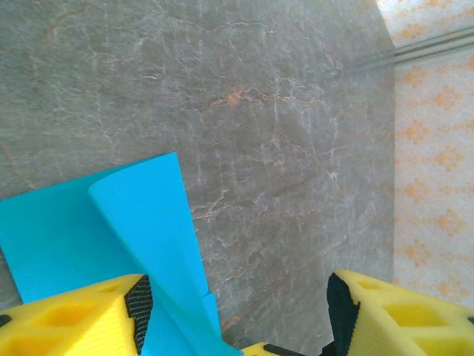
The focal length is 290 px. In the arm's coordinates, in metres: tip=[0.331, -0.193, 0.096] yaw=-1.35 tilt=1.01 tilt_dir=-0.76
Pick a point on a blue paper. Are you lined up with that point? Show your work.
Blue paper: pixel (61, 248)
Going straight down, the gripper lands at: (106, 254)
Error right in the picture: about -0.021 m
Error up in the picture: about 0.007 m
Picture right, in the arm's axes = (cos(yaw), sin(yaw)) = (cos(-1.35), sin(-1.35)) = (0.219, -0.976)
Picture up, in the arm's axes = (-sin(yaw), cos(yaw)) = (0.976, 0.219)
Move = error right * picture right + error up * picture up = -0.021 * (0.219, -0.976) + 0.007 * (0.976, 0.219) = (0.002, 0.022) m
Goal = tip + move = (0.331, -0.193) + (0.002, 0.022) = (0.333, -0.171) m
Length of the move = sqrt(0.002^2 + 0.022^2) = 0.022 m
Lined up (within 0.02 m)? 0.022 >= 0.02, so no
